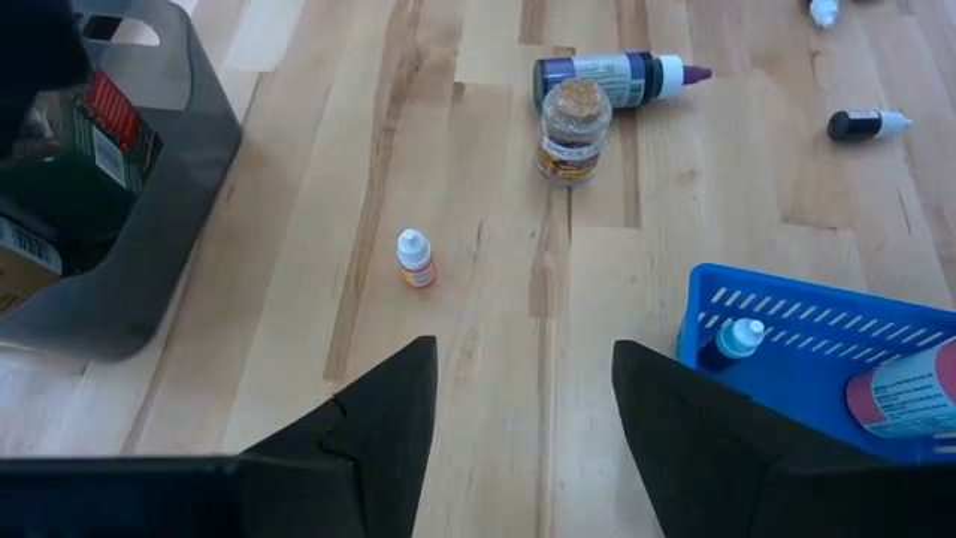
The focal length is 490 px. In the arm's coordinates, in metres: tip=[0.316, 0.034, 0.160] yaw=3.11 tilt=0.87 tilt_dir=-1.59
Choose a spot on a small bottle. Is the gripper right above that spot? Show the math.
Small bottle: at (416, 259)
Spot straight below the gripper: (508, 465)
Gap right in the picture ≈ -0.046 m
Gap up in the picture ≈ 0.096 m
Picture right, in the arm's axes = (cos(yaw), sin(yaw)) = (cos(3.11), sin(3.11)) = (-1.000, 0.032)
Picture up, in the arm's axes = (-sin(yaw), cos(yaw)) = (-0.032, -1.000)
Move = gap right × picture right + gap up × picture up = -0.046 × (-1.000, 0.032) + 0.096 × (-0.032, -1.000) = (0.043, -0.097) m
Target = tip + move = (0.316, 0.034) + (0.043, -0.097) = (0.359, -0.063) m
Distance to move = √(0.043² + (-0.097)²) = 0.106 m
Lined up (within 0.02 m)? 0.106 ≥ 0.02, so no
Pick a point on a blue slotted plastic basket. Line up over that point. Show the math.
Blue slotted plastic basket: at (814, 336)
Spot straight below the gripper: (508, 465)
Gap right in the picture ≈ 0.157 m
Gap up in the picture ≈ 0.056 m
Picture right, in the arm's axes = (cos(yaw), sin(yaw)) = (cos(3.11), sin(3.11)) = (-1.000, 0.032)
Picture up, in the arm's axes = (-sin(yaw), cos(yaw)) = (-0.032, -1.000)
Move = gap right × picture right + gap up × picture up = 0.157 × (-1.000, 0.032) + 0.056 × (-0.032, -1.000) = (-0.159, -0.051) m
Target = tip + move = (0.316, 0.034) + (-0.159, -0.051) = (0.157, -0.017) m
Distance to move = √((-0.159)² + (-0.051)²) = 0.167 m
Lined up already (within 0.02 m)? 0.167 ≥ 0.02, so no
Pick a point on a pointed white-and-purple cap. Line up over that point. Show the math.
Pointed white-and-purple cap: at (672, 75)
Spot straight below the gripper: (508, 465)
Gap right in the picture ≈ 0.115 m
Gap up in the picture ≈ 0.234 m
Picture right, in the arm's axes = (cos(yaw), sin(yaw)) = (cos(3.11), sin(3.11)) = (-1.000, 0.032)
Picture up, in the arm's axes = (-sin(yaw), cos(yaw)) = (-0.032, -1.000)
Move = gap right × picture right + gap up × picture up = 0.115 × (-1.000, 0.032) + 0.234 × (-0.032, -1.000) = (-0.122, -0.230) m
Target = tip + move = (0.316, 0.034) + (-0.122, -0.230) = (0.194, -0.196) m
Distance to move = √((-0.122)² + (-0.230)²) = 0.260 m
Lined up already (within 0.02 m)? 0.260 ≥ 0.02, so no
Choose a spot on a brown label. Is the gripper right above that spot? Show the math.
Brown label: at (571, 129)
Spot straight below the gripper: (508, 465)
Gap right in the picture ≈ 0.039 m
Gap up in the picture ≈ 0.167 m
Picture right, in the arm's axes = (cos(yaw), sin(yaw)) = (cos(3.11), sin(3.11)) = (-1.000, 0.032)
Picture up, in the arm's axes = (-sin(yaw), cos(yaw)) = (-0.032, -1.000)
Move = gap right × picture right + gap up × picture up = 0.039 × (-1.000, 0.032) + 0.167 × (-0.032, -1.000) = (-0.044, -0.166) m
Target = tip + move = (0.316, 0.034) + (-0.044, -0.166) = (0.272, -0.132) m
Distance to move = √((-0.044)² + (-0.166)²) = 0.172 m
Lined up (within 0.02 m)? 0.172 ≥ 0.02, so no
